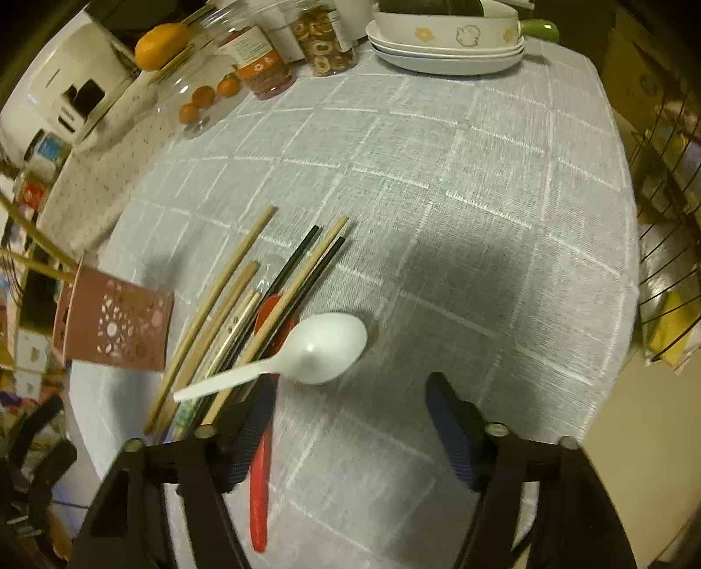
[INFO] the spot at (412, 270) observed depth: 14.8 centimeters
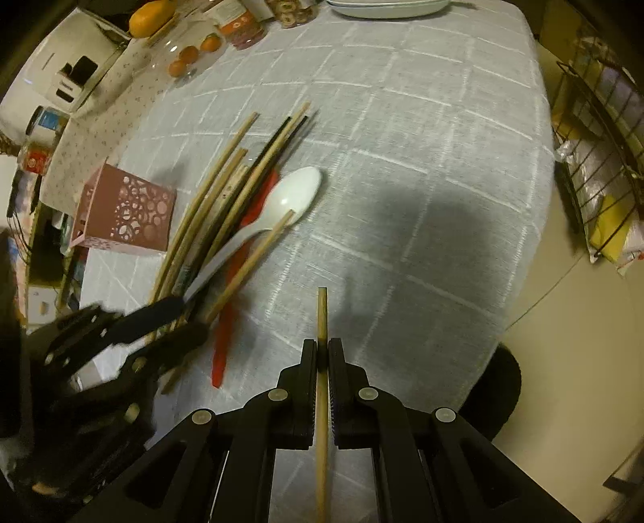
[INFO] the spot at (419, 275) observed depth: 15.8 centimeters
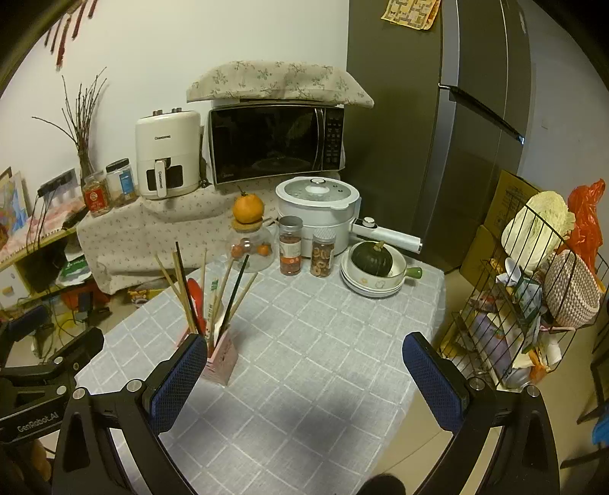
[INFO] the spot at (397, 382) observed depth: 38.9 centimeters
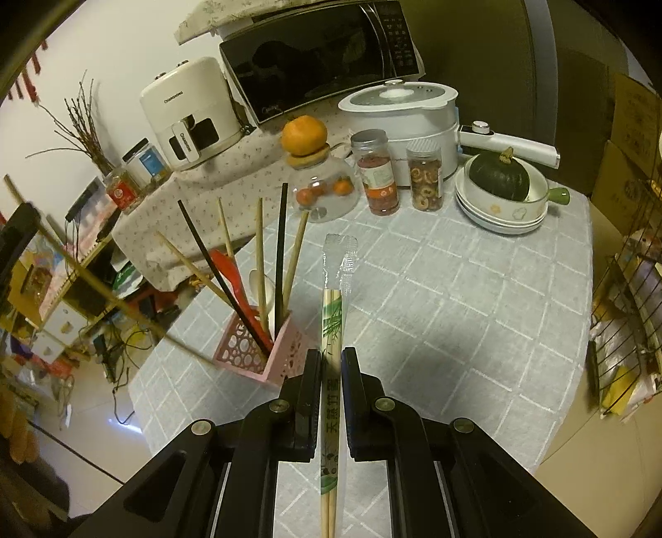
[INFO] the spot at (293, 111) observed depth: 52.0 centimeters
